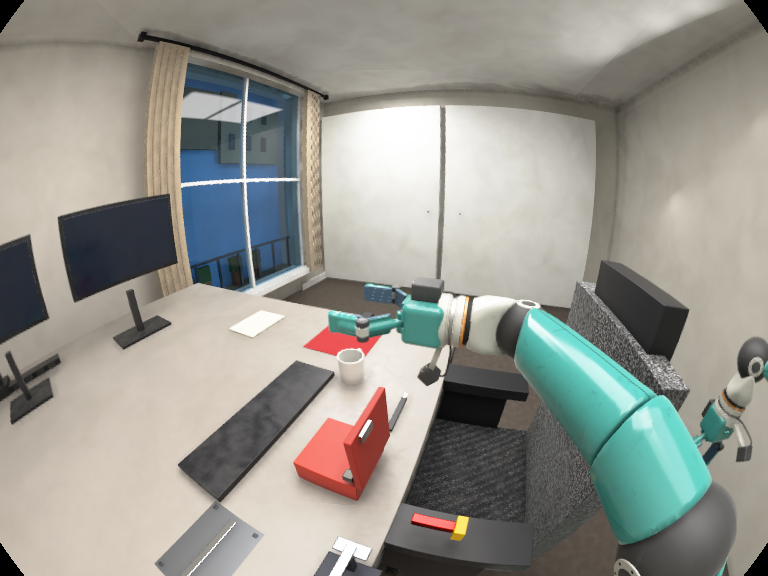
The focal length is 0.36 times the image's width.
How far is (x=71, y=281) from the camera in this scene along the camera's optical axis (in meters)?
0.601

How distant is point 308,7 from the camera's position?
1152 mm

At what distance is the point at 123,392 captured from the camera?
602 millimetres

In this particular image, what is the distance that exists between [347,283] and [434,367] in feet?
11.979

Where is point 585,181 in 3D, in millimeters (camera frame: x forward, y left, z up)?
(2505, -2377, 1256)

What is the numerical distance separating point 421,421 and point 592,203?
3.336m

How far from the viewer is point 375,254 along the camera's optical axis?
377.7cm

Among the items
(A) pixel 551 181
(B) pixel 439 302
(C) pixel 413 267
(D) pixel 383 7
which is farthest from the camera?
(C) pixel 413 267

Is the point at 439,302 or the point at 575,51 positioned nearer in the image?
the point at 439,302

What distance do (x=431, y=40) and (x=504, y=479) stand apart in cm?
287.3

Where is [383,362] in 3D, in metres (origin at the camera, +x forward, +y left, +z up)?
(0.911, 0.002, -0.250)

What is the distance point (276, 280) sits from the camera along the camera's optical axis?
2976 millimetres

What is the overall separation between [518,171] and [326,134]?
2594mm

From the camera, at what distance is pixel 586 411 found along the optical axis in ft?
0.477

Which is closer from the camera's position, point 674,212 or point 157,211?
point 157,211

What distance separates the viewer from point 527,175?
108.74 inches

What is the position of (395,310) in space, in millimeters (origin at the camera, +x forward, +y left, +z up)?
(3094, -128, -251)

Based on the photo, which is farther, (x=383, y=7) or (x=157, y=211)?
(x=383, y=7)

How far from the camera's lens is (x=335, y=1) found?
1.120 metres

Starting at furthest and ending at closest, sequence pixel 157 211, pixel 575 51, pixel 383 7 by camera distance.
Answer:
pixel 575 51
pixel 383 7
pixel 157 211

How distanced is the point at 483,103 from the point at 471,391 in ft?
11.147

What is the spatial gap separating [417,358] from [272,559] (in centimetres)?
75.1

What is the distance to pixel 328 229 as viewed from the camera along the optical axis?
390.9 cm
